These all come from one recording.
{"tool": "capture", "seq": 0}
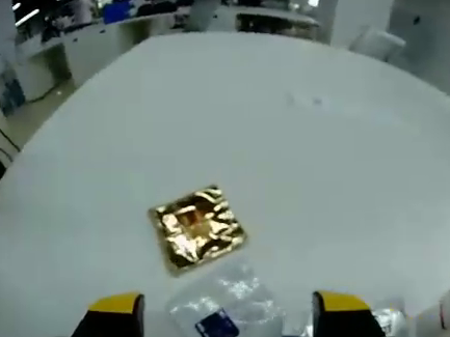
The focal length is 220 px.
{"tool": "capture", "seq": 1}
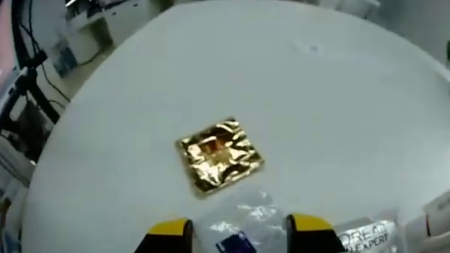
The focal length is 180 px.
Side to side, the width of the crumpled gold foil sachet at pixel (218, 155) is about 6.4 cm.
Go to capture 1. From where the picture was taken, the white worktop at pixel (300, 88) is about 20.9 cm away.
